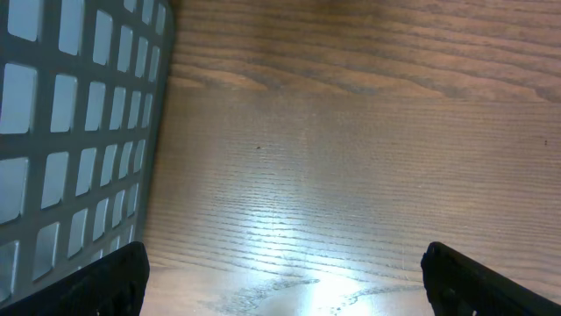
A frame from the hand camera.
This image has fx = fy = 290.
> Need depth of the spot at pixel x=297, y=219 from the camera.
Roughly 27.6 centimeters from the viewpoint.
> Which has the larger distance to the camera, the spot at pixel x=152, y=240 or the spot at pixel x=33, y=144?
The spot at pixel x=152, y=240 is farther.
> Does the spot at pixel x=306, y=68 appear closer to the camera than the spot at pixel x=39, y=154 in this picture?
no
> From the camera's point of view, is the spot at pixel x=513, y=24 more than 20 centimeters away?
yes
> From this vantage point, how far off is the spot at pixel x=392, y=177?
It's 26.6 centimeters away.
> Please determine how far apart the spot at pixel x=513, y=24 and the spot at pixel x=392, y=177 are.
Close to 16.8 centimeters.
